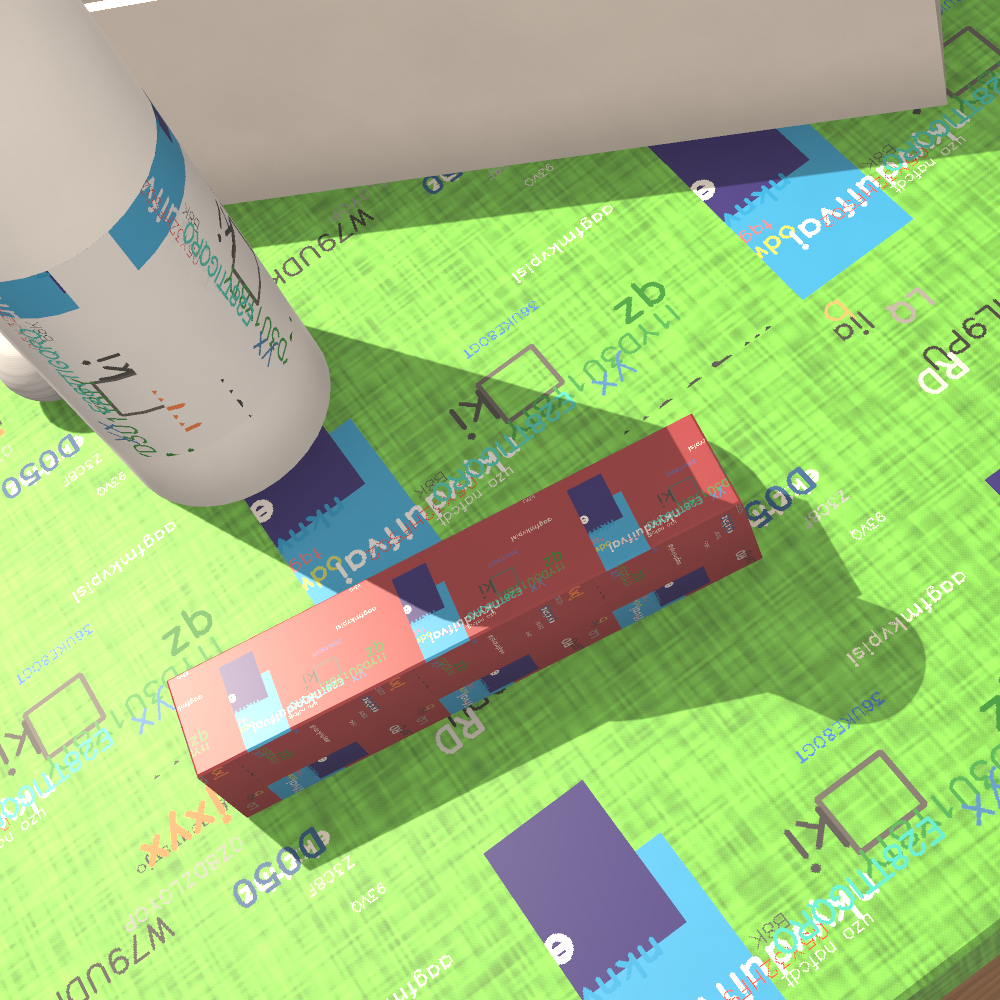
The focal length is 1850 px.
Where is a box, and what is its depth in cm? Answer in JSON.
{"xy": [463, 619], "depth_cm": 60.7}
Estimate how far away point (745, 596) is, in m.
0.630
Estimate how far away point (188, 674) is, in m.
0.628
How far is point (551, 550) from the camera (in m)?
0.610
